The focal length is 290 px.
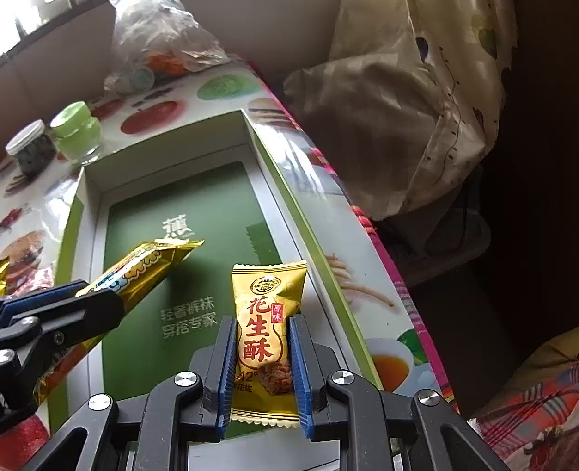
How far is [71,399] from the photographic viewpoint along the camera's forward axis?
10.9cm

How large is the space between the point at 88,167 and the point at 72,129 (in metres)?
0.107

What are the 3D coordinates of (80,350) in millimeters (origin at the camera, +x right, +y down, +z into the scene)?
(-88, 49, 90)

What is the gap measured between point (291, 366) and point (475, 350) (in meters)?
0.766

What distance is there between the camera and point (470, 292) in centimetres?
71.2

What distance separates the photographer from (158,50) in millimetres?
339

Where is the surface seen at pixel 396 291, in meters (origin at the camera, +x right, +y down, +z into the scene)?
(0.061, 0.030, 0.151)

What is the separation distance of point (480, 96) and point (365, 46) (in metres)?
0.262

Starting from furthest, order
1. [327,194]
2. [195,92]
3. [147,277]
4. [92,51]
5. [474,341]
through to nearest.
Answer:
[474,341], [92,51], [195,92], [327,194], [147,277]

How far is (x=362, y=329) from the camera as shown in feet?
0.451

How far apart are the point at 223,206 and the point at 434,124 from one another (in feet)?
1.371

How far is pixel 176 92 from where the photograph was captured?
35.6 cm

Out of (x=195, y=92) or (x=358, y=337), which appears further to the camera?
(x=195, y=92)

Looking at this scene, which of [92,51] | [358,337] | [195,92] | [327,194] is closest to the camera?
[358,337]

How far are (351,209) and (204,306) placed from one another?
0.368 ft

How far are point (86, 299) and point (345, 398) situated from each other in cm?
10.2

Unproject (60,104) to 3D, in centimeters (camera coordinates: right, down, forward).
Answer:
(-48.1, -29.7, 41.7)

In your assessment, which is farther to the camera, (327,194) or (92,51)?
(92,51)

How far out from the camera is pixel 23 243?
19.2 cm

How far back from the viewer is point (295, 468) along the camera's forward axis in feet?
0.308

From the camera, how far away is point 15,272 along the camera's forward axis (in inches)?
6.70

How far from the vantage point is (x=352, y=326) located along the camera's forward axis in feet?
0.337

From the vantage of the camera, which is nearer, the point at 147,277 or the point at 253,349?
the point at 253,349
